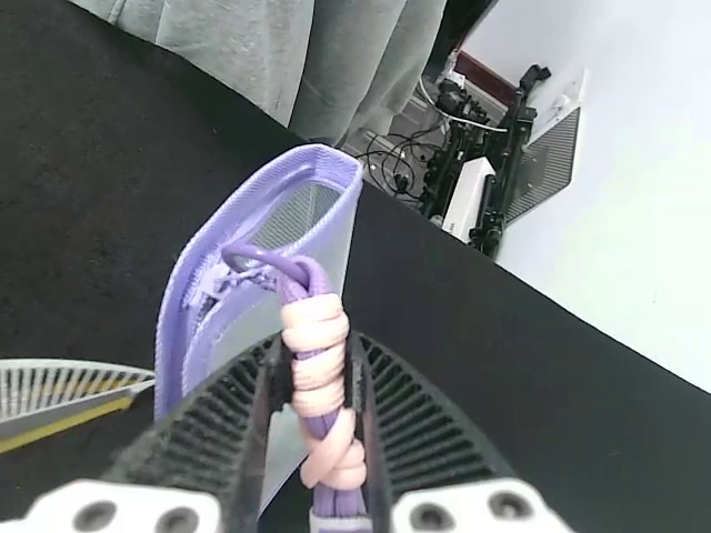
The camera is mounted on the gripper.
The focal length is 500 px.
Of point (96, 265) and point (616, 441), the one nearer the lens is point (96, 265).
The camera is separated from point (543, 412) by 44.2 cm.
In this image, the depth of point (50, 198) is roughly 34.5 cm.
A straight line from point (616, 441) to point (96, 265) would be 45.9 cm long.
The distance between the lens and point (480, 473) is 8.5 cm.
